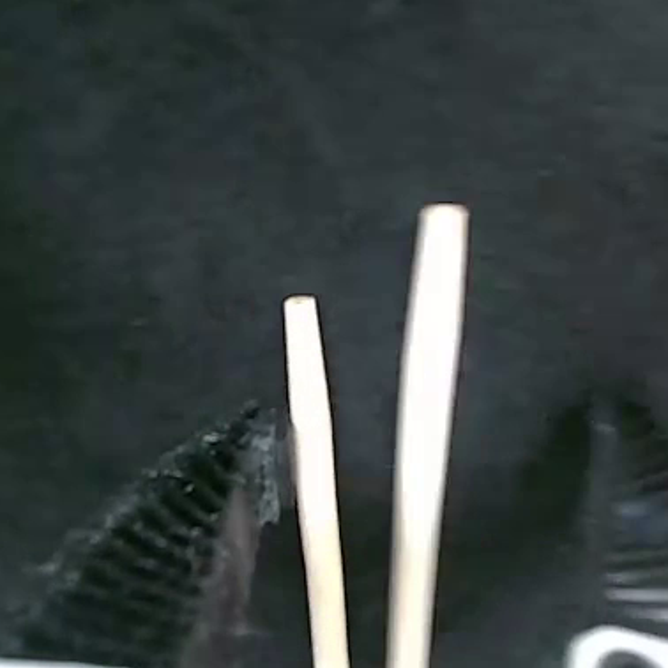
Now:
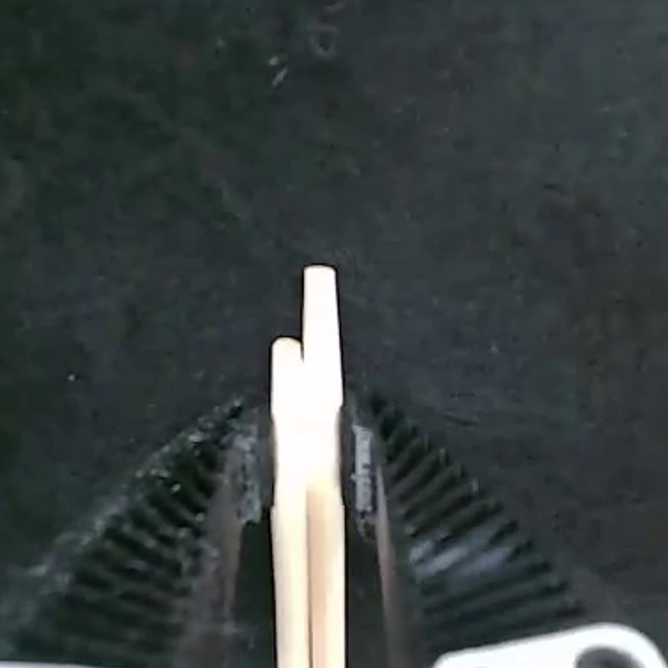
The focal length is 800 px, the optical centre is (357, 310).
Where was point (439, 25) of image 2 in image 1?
out of view
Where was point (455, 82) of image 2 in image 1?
[572, 18]
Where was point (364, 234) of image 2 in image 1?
[459, 182]
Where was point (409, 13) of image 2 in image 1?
out of view
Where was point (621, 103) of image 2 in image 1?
out of view
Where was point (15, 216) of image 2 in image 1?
[90, 148]
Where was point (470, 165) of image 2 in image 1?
[580, 111]
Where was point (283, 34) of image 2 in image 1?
out of view
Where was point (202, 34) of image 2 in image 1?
out of view
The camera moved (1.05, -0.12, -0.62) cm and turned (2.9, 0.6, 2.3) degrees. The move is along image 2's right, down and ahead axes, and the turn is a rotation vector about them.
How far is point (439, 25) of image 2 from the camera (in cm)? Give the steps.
In image 1: out of view, so can't triangulate
Depth ~ 10.0 cm
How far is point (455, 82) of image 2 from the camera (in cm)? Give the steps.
In image 1: (572, 18)
Lens distortion: small
Without the rotation = (572, 18) rotated by (-2.9, -0.6, -2.3) degrees = (549, 56)
Parallax in x = 549 - 455 = 94 px
Pixels from centre = 549 - 357 = 192 px
Depth = (focal length * move right - pixels from centre * move ahead) / parallax = (800 * 1.05 - 192 * (-0.62)) / 94 = (840 - (-119.04)) / 94 = 959.04 / 94 = 10.2 cm
